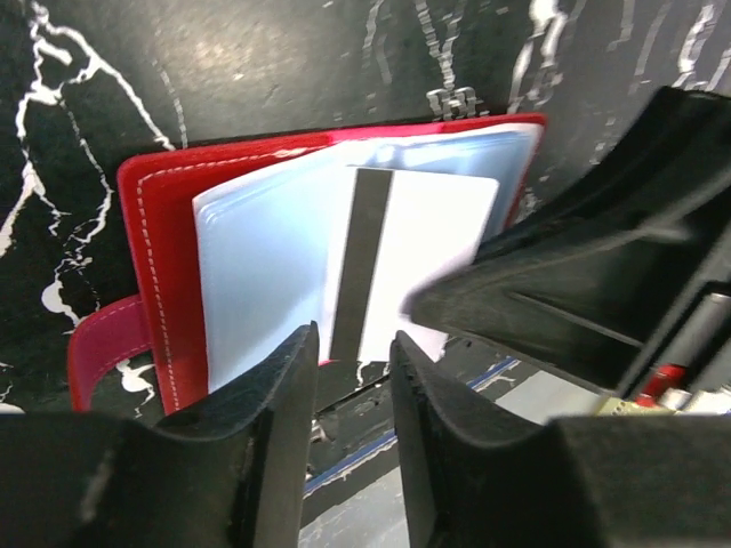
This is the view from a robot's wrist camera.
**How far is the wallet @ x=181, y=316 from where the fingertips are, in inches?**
2.1

